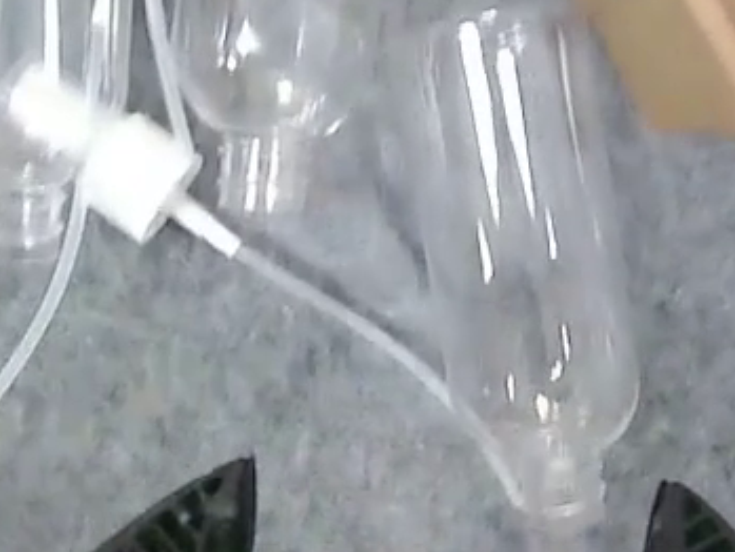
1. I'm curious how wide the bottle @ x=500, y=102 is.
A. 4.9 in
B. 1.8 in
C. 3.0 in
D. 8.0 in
B.
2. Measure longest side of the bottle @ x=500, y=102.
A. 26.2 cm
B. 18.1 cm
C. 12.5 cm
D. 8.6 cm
C.
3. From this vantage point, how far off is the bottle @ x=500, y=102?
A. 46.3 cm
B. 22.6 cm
B.
